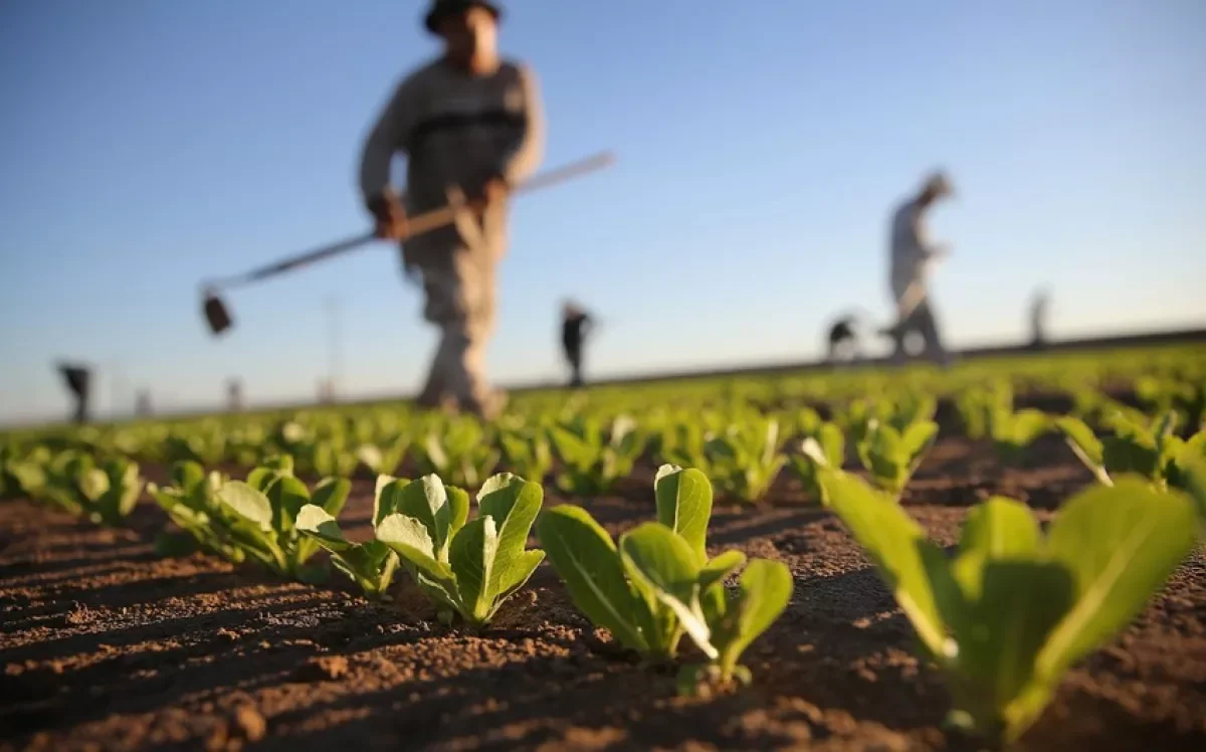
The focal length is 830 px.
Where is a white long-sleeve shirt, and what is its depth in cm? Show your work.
Location: (456, 142)
Endpoints: (367, 199), (533, 73)
Size in the image = sqrt((533 - 367)^2 + (199 - 73)^2) = 208 px
Real size ≈ 92.5 cm
Depth = focal length * real size / size in the image = 830 * 92.5 / 208 = 369.1 cm
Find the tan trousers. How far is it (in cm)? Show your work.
Location: (459, 325)
Endpoints: (459, 406), (460, 248)
Size in the image = sqrt((460 - 459)^2 + (406 - 248)^2) = 158 px
Real size ≈ 70.3 cm
Depth = focal length * real size / size in the image = 830 * 70.3 / 158 = 369.3 cm
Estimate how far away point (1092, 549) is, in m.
0.728
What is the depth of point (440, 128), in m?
3.702
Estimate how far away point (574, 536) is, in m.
0.893
